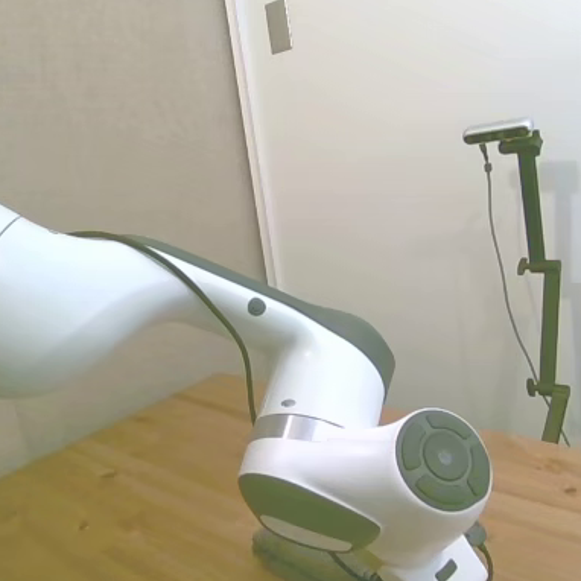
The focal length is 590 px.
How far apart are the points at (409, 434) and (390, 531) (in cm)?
8.1
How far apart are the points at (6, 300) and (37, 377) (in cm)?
5.0
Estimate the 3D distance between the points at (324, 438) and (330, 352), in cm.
7.4
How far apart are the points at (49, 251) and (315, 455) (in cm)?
21.6
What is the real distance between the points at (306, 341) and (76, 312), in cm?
18.0
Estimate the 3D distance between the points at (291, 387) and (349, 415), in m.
0.049
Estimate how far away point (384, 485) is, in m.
0.389
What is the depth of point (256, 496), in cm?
42.1
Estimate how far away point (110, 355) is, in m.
0.385
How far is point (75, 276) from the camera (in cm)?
35.7
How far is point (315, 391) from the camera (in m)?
0.443
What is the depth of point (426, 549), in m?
0.431
